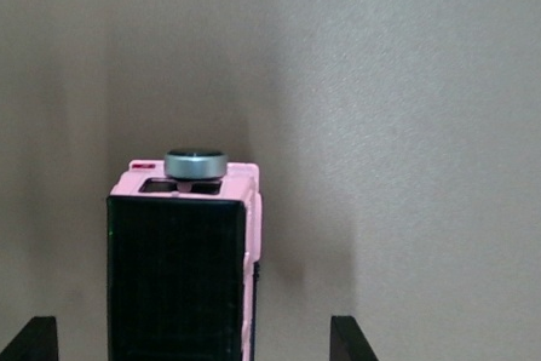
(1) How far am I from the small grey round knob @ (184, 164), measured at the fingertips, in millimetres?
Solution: Measured at the fingertips, my distance to the small grey round knob @ (184, 164) is 58 mm.
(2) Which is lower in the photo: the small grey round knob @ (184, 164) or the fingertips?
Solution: In the photo, the fingertips appear lower than the small grey round knob @ (184, 164).
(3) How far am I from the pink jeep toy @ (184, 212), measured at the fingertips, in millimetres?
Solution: Measured at the fingertips, my distance to the pink jeep toy @ (184, 212) is 51 mm.
